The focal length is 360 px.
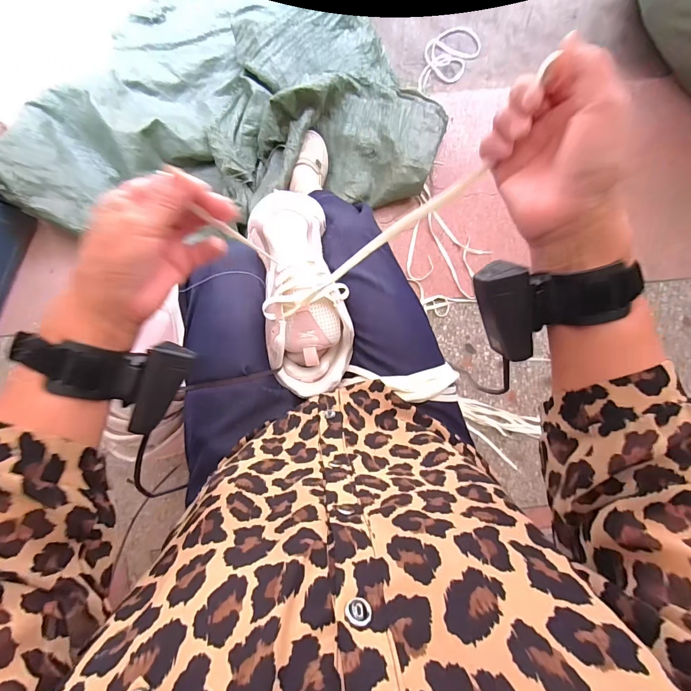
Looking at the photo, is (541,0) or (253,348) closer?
(253,348)

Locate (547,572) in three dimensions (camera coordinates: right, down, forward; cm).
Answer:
(10.3, 11.6, 18.6)

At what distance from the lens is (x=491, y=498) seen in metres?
0.248

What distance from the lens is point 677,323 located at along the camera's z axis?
0.942 meters

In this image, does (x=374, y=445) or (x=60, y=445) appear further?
(x=374, y=445)

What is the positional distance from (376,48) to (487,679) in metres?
1.093

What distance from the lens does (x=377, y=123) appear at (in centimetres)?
82.8

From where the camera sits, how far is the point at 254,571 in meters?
0.191

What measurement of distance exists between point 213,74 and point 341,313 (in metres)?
0.775

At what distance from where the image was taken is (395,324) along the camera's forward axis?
452mm

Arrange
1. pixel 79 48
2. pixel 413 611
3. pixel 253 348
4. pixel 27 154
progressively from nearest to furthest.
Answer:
pixel 413 611
pixel 253 348
pixel 27 154
pixel 79 48

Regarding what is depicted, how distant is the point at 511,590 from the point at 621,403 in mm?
138

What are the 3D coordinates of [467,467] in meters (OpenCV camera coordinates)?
(0.100, 0.100, 0.297)

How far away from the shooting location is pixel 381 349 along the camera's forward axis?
1.451 ft

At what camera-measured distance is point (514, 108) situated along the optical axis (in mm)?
238

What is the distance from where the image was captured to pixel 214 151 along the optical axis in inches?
30.90

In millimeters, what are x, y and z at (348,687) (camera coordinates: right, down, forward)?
(1, 130, 137)

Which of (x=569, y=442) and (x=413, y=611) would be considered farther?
(x=569, y=442)

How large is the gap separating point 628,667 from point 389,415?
0.267 m

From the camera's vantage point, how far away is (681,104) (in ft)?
3.045

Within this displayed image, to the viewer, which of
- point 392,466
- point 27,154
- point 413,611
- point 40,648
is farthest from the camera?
point 27,154

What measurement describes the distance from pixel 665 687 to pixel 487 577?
6.8 cm

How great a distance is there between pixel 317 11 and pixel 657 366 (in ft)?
3.274
